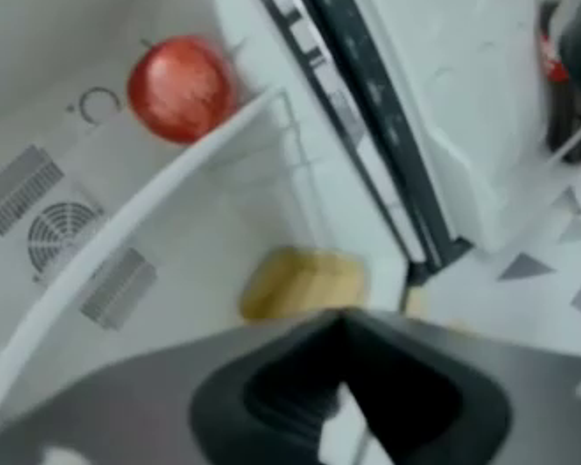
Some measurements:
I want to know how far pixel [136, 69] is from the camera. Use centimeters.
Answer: approximately 14.6 cm
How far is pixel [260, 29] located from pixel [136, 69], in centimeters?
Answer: approximately 9.4 cm
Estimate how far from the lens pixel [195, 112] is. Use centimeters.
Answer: approximately 16.0 cm
